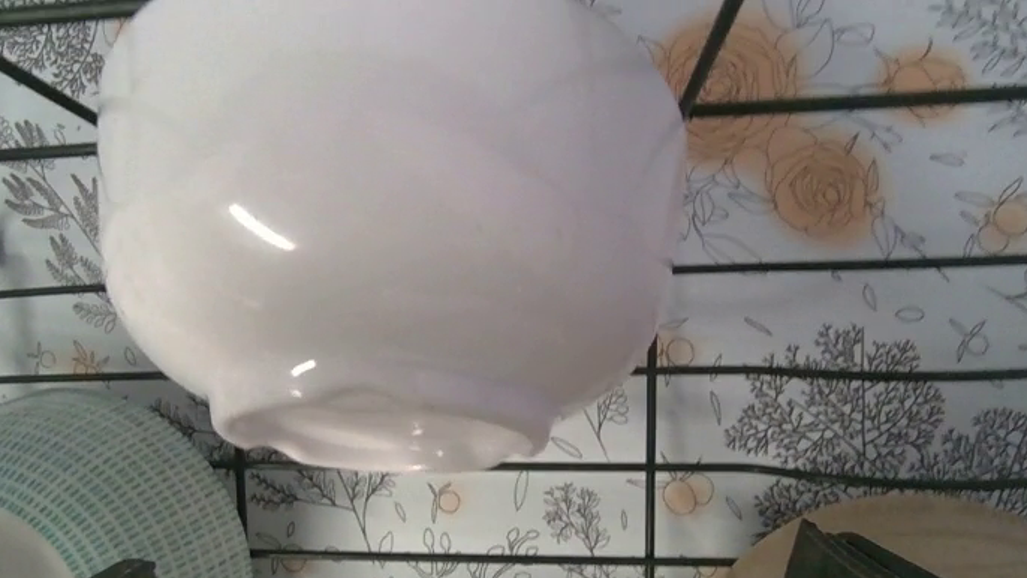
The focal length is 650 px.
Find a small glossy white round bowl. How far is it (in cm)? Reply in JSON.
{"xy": [392, 163], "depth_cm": 7.9}
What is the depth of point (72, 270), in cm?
21.5
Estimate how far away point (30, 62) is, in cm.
21.4
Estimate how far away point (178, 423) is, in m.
0.21
